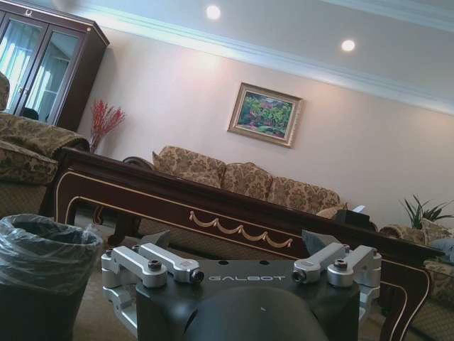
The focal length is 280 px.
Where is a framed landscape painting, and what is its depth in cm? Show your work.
Position in the image: (265, 114)
Opposite edges: (235, 106), (295, 123)
Apparent size = √((295 − 235)² + (123 − 106)²) = 62 px
True size ≈ 76.9 cm
Depth = focal length × true size ÷ apparent size = 280 × 76.9 ÷ 62 = 347.3 cm
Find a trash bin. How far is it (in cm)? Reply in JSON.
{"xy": [47, 257], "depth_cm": 60.0}
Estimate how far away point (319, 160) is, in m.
3.314
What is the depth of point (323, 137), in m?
3.352
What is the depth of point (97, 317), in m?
0.863
